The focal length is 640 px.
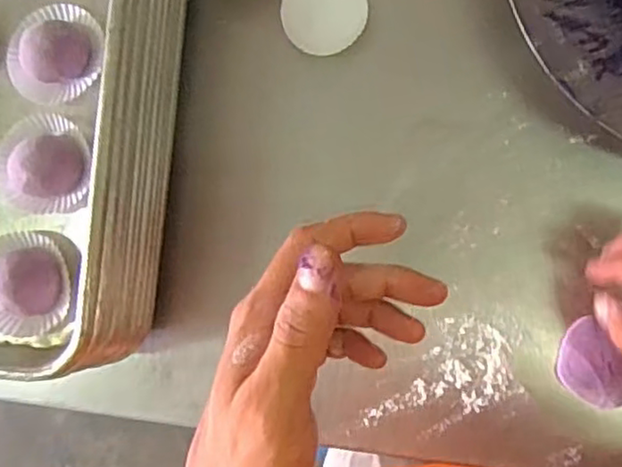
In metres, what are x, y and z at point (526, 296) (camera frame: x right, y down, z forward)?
(0.154, 0.045, 0.453)

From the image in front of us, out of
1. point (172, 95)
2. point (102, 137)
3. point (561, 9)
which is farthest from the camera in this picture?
point (172, 95)

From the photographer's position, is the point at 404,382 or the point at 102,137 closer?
the point at 102,137

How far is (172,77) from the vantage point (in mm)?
462

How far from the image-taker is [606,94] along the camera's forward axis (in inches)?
15.95

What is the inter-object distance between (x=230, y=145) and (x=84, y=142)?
11.3 centimetres

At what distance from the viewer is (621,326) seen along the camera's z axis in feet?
1.25

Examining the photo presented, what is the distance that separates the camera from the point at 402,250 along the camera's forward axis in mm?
462

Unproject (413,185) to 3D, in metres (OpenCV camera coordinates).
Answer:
(0.075, -0.035, 0.459)

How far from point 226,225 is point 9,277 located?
0.497ft

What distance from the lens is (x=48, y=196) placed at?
1.283 ft

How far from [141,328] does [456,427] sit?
0.756ft

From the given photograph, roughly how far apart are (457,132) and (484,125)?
0.79 inches

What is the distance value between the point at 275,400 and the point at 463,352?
0.26m

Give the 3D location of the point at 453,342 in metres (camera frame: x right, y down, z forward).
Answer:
(0.103, 0.077, 0.460)

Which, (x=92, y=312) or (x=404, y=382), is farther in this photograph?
(x=404, y=382)

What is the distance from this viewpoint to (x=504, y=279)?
1.495ft

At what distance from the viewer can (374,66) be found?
0.46m

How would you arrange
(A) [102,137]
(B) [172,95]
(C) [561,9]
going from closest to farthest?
(A) [102,137] < (C) [561,9] < (B) [172,95]

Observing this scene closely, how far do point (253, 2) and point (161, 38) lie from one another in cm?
7.5

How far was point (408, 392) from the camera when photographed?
18.32 inches

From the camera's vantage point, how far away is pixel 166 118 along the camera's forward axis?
18.09 inches

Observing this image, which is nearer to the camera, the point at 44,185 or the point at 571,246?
the point at 44,185
